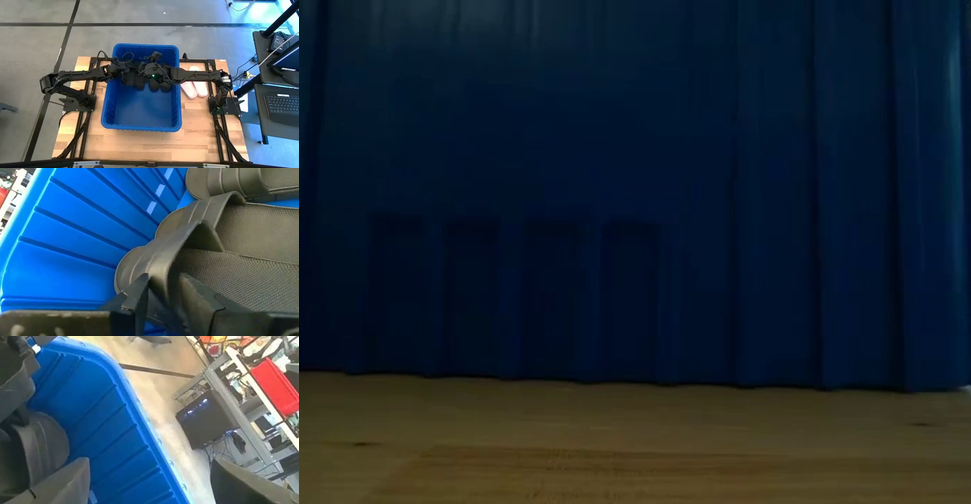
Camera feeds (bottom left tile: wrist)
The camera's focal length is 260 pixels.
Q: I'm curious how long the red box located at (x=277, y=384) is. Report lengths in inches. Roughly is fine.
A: Approx. 23 inches.
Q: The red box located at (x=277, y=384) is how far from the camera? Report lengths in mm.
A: Approx. 2456 millimetres.
